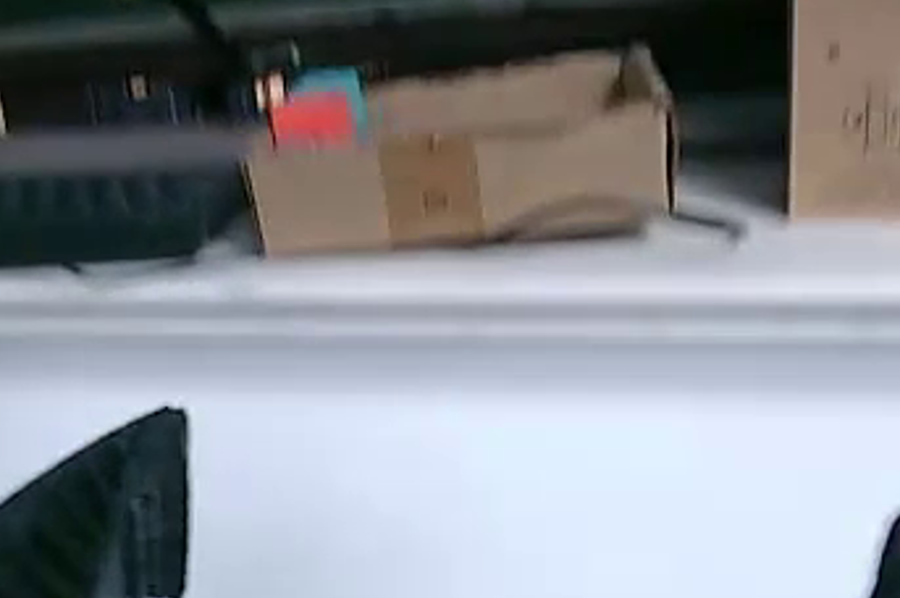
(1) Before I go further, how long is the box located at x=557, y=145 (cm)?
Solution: 18.9 centimetres.
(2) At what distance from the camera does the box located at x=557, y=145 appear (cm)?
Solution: 52.0 centimetres.
